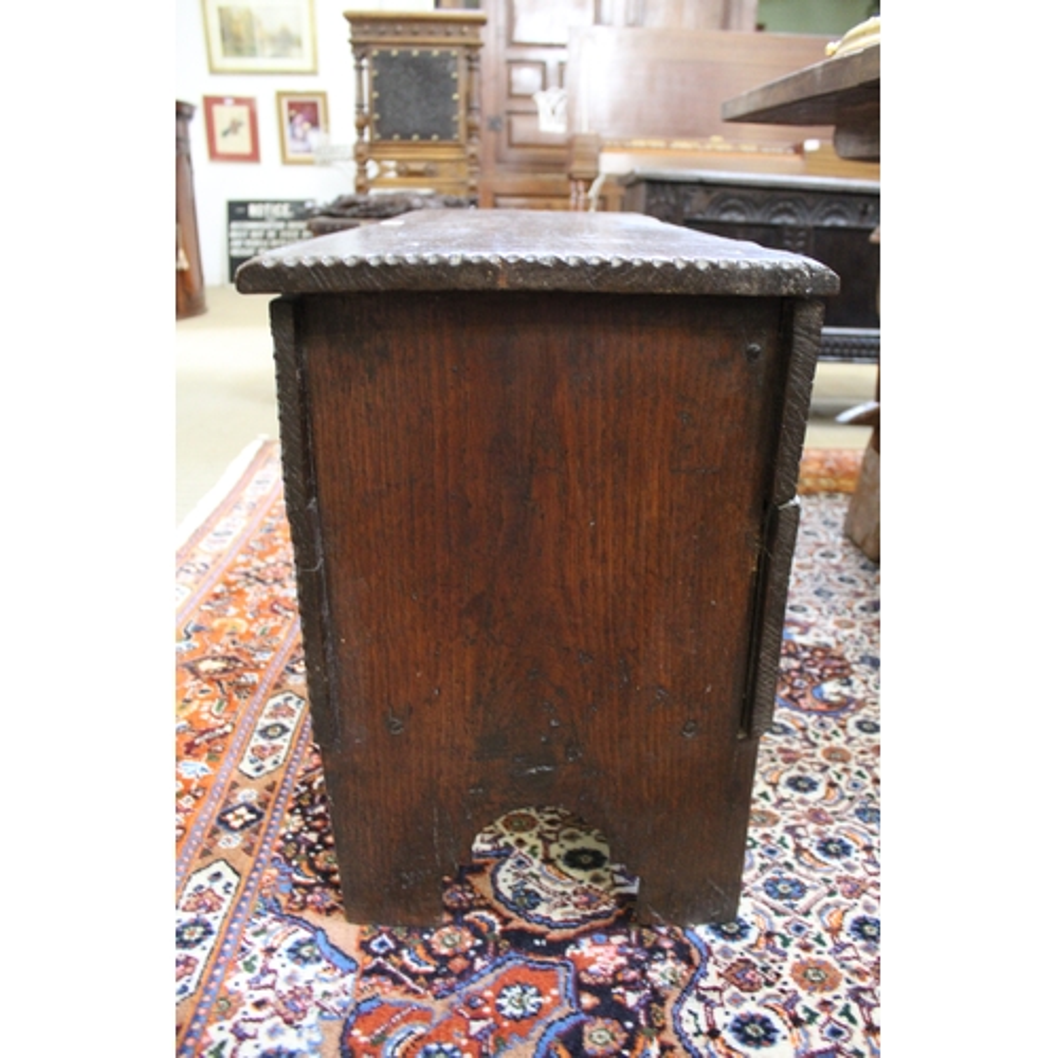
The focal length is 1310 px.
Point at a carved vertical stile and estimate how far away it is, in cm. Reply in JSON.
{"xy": [303, 519], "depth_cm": 106.7}
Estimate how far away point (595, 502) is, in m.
1.088
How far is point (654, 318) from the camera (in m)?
1.038
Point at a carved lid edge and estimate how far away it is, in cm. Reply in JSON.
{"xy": [532, 276], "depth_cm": 99.1}
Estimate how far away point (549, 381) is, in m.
1.053
